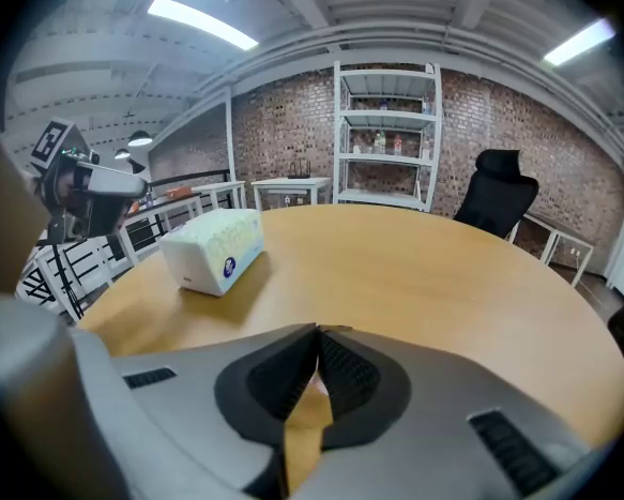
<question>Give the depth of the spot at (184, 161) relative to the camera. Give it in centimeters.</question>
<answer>330.7 cm.</answer>
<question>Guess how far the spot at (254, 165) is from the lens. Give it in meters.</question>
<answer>2.532 m.</answer>
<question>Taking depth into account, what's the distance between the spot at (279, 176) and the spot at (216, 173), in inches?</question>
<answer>46.2 in.</answer>
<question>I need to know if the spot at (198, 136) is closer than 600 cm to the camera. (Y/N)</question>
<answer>Y.</answer>
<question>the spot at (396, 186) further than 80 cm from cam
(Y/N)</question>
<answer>Y.</answer>
